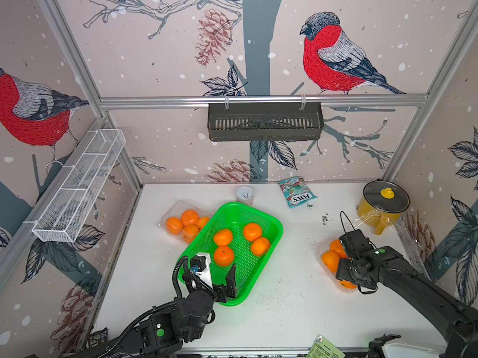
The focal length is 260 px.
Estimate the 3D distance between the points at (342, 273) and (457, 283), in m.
0.40
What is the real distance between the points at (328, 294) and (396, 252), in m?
0.36
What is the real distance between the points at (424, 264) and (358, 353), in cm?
48.1
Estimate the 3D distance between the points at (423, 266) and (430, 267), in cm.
3.8
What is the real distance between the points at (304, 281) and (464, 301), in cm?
48.9
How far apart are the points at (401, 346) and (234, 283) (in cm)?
42.0
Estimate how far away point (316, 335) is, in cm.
80.7
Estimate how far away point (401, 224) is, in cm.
113.3
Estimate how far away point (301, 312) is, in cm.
85.2
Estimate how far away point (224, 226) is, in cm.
104.5
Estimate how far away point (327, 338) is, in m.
0.80
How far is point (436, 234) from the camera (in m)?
0.95
